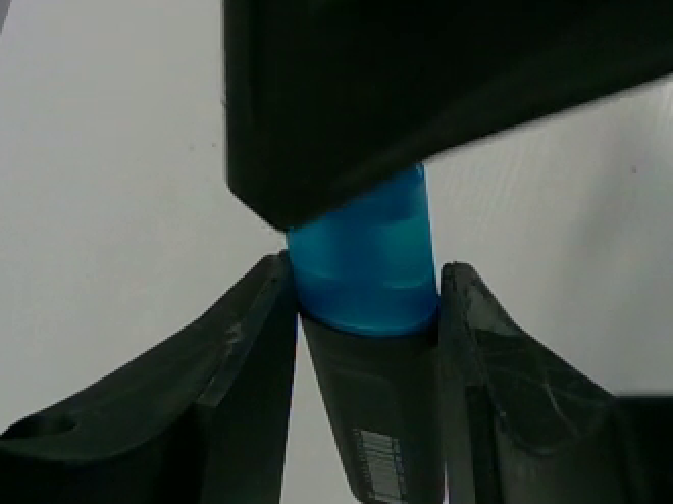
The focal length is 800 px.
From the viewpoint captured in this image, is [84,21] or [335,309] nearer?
[335,309]

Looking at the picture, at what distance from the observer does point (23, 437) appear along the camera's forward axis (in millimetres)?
69

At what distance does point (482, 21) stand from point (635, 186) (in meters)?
0.310

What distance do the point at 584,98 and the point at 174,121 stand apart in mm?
425

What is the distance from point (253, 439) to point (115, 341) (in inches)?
15.91

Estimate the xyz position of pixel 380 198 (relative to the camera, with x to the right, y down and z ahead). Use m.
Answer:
(0.007, -0.008, 0.122)

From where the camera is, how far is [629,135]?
1.198ft

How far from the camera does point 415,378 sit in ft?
0.474

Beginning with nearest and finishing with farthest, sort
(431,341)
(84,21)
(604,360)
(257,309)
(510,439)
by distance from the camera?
(510,439)
(257,309)
(431,341)
(604,360)
(84,21)

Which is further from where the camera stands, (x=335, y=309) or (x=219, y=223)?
(x=219, y=223)

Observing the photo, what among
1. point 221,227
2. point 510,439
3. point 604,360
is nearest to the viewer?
point 510,439

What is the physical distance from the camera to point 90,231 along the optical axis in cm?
50.4

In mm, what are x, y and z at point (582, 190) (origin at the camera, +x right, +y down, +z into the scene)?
(118, -29, 373)

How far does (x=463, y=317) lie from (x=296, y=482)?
34.1cm

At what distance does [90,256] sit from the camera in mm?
503

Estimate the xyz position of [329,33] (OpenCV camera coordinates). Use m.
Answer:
(-0.001, -0.023, 0.084)

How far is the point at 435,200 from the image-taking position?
0.406m

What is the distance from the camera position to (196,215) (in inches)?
18.51

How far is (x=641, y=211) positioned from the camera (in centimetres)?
36.1

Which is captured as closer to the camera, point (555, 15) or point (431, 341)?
point (555, 15)

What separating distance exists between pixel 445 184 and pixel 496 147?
3.2cm

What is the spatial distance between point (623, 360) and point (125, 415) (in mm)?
321

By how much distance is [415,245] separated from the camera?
0.420 ft
